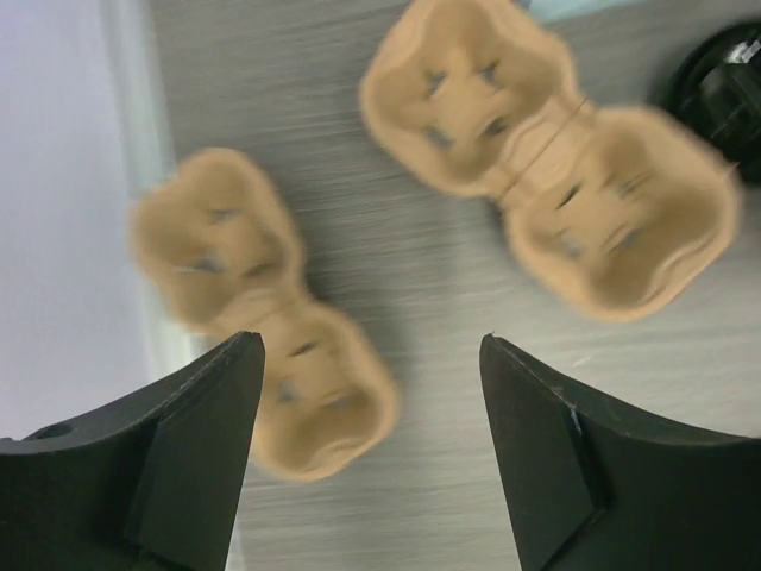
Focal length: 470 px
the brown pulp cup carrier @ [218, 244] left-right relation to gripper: Left.
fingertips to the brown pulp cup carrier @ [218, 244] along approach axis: 15.5 centimetres.
